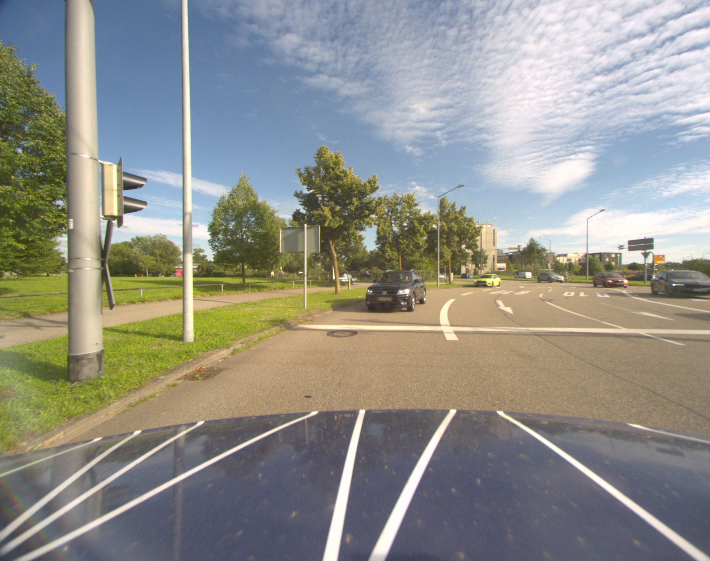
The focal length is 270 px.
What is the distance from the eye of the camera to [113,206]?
3.88m

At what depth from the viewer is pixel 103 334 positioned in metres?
7.38

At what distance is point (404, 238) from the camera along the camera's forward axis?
23036 millimetres

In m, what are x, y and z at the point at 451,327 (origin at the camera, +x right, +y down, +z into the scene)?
(2.80, 1.37, 7.74)

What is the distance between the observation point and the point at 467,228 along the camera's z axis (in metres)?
29.6

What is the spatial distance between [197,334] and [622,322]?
478 inches

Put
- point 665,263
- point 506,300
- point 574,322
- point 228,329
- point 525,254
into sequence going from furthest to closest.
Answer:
1. point 525,254
2. point 665,263
3. point 506,300
4. point 574,322
5. point 228,329

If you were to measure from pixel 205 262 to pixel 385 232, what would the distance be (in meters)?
60.5

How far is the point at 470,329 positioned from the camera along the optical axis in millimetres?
7462

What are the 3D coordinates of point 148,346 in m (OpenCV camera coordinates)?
(-4.53, 1.44, 6.06)

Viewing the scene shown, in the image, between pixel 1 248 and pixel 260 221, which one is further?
pixel 260 221

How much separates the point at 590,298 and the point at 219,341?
18509 millimetres

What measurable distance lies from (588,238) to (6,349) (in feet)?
178

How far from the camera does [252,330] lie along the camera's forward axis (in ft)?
23.9

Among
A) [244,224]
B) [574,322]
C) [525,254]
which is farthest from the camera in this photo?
[525,254]

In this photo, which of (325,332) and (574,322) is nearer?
(325,332)

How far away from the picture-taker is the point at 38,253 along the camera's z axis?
27825mm

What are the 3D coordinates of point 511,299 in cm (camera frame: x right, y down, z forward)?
(878, 107, 1486)

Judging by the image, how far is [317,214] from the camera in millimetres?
14830

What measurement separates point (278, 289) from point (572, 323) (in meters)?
18.4

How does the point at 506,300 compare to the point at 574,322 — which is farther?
the point at 506,300

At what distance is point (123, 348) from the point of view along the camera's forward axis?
5.93 metres

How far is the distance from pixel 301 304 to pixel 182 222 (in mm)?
8284
